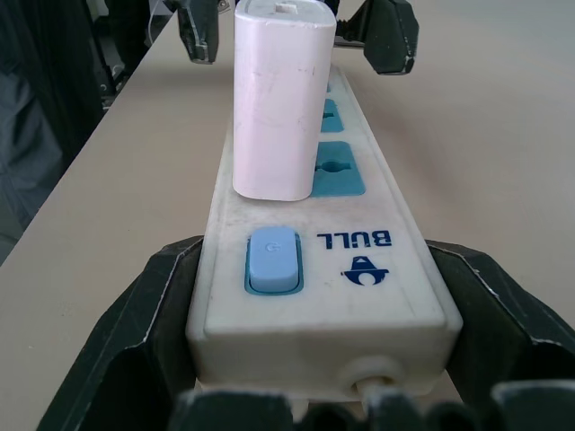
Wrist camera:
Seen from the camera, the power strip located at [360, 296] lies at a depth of 7 cm.
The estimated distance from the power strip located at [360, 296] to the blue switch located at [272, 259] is 2 cm.
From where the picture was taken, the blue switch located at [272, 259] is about 8 cm away.
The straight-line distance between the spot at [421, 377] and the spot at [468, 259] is 3 cm.
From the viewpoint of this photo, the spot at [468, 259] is 7 cm away.
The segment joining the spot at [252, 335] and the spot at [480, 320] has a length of 4 cm.
